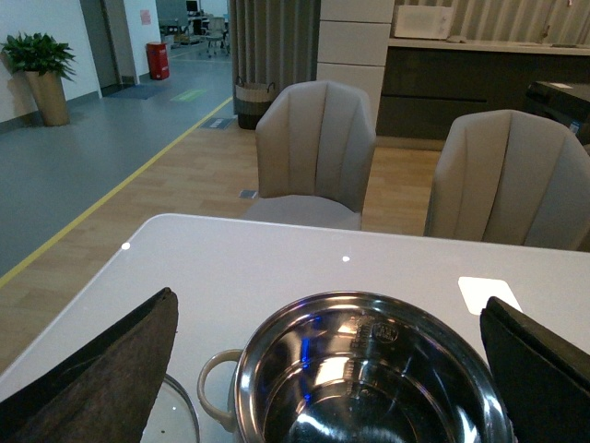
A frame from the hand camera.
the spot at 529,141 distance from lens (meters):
1.079
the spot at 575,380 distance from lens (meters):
0.071
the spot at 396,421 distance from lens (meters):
0.404
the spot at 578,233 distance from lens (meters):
1.056
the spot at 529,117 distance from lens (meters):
1.059
